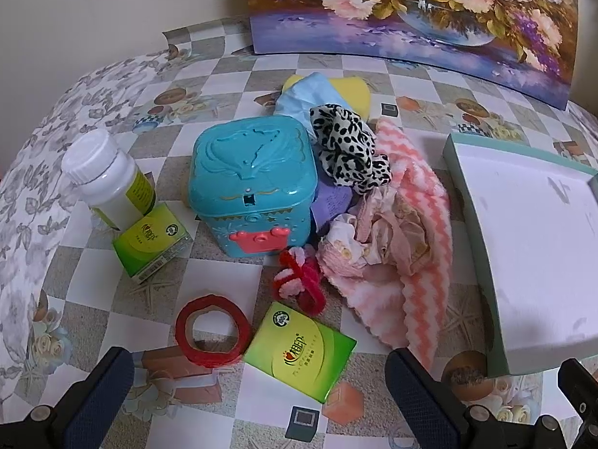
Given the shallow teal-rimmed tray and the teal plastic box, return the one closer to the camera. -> teal plastic box
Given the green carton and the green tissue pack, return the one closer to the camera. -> green tissue pack
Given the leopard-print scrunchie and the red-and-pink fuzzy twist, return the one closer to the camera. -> leopard-print scrunchie
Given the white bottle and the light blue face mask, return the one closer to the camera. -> white bottle
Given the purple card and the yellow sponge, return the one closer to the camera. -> purple card
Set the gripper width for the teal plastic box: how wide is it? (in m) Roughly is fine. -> 0.08
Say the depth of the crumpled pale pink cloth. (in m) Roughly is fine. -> 0.20
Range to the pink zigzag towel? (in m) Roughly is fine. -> 0.20
